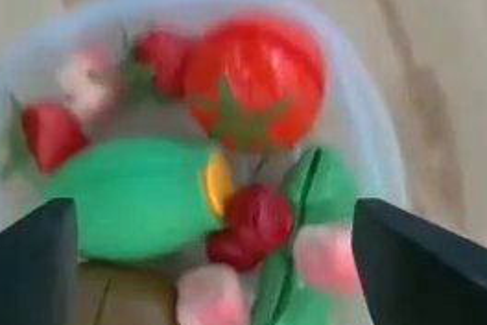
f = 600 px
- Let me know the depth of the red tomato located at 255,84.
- approx. 215 millimeters
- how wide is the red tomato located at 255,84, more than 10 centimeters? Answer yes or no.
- no
